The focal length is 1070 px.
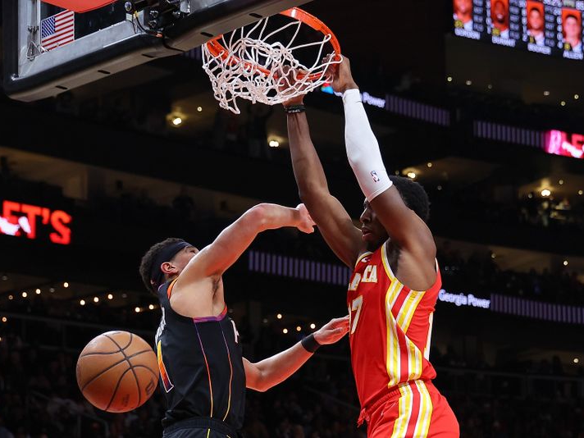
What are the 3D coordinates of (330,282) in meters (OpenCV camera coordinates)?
(0.94, 1.56, 26.28)

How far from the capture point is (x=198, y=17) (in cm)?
498

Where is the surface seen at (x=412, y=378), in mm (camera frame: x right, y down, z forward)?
(529, 703, 4721)

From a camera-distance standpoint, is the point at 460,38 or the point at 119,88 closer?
the point at 119,88

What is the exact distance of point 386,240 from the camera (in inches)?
194

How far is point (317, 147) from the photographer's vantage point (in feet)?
107

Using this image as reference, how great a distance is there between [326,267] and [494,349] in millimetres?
10789

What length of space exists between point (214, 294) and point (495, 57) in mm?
30804

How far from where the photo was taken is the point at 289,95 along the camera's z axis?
218 inches

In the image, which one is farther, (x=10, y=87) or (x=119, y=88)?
(x=119, y=88)

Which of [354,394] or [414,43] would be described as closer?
[354,394]

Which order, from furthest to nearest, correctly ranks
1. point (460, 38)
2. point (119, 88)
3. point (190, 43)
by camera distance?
point (460, 38) → point (119, 88) → point (190, 43)

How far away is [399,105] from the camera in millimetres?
30378

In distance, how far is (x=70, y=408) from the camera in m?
16.4

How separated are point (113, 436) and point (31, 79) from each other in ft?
36.2

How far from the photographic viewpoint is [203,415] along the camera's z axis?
5.28 m

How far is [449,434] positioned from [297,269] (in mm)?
21047

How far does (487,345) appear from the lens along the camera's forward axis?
1367 inches

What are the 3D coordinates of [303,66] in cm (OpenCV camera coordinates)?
(6, -83, 587)

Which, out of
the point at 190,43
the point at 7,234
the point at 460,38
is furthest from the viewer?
the point at 460,38

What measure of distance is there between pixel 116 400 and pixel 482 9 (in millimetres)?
23602

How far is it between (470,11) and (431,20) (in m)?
3.80

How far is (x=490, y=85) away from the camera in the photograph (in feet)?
119
